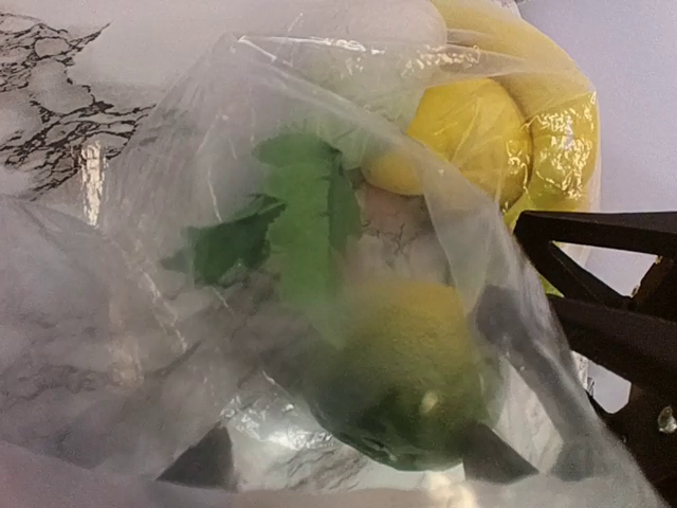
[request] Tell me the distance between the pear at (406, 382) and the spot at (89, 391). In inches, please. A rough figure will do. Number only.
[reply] 4
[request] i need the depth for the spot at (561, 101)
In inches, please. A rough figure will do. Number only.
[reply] 5
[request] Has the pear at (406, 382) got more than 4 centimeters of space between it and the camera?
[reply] yes
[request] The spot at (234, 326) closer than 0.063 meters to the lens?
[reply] no
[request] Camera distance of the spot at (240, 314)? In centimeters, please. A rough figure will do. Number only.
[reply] 12
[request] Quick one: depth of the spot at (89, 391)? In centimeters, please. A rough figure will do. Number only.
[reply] 8
